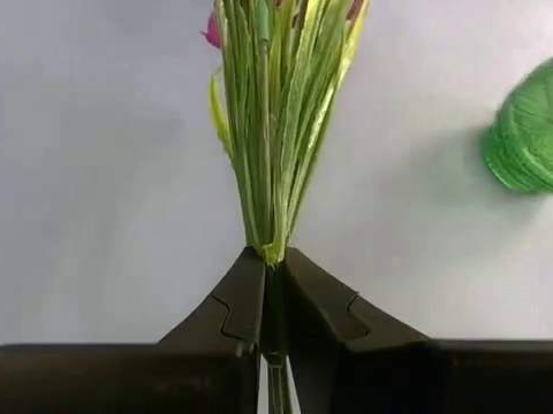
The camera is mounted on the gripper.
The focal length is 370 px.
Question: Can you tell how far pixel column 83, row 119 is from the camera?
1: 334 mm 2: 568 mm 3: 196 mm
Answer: 3

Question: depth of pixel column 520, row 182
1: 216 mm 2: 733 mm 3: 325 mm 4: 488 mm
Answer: 1

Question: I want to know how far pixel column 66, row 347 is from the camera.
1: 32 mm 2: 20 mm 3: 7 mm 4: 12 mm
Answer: 1

